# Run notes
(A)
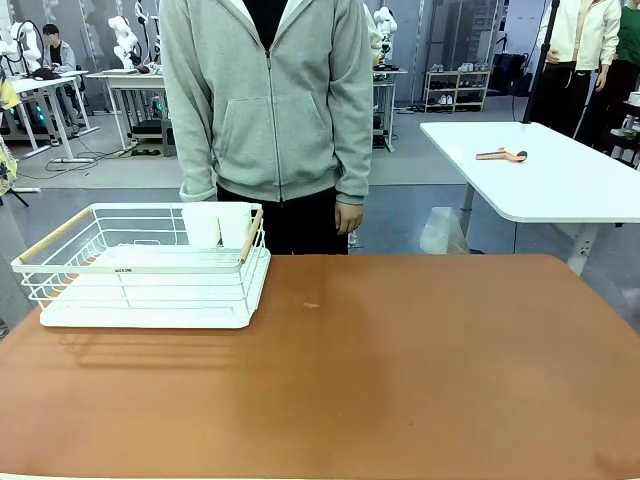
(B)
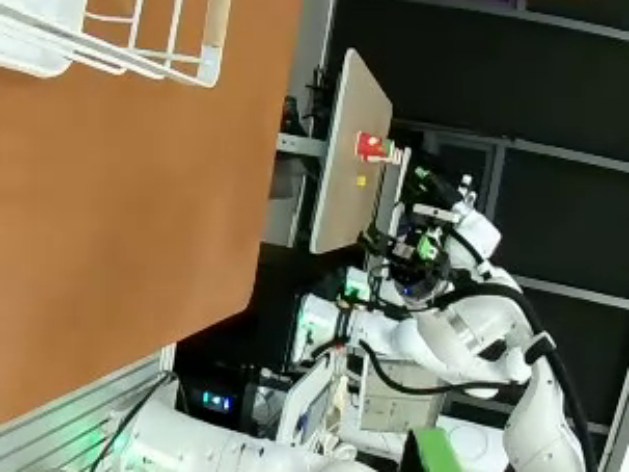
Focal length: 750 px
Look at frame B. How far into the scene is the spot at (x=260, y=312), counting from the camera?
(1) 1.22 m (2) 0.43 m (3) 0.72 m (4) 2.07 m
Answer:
(4)
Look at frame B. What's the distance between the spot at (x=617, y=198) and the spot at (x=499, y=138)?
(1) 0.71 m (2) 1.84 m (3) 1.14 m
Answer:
(1)
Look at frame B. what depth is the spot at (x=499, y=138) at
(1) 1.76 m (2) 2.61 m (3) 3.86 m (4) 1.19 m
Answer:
(3)
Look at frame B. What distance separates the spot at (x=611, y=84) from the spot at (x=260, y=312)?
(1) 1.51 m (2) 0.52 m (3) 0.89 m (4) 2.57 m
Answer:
(4)
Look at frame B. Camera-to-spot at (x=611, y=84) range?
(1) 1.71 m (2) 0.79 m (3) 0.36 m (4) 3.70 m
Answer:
(4)
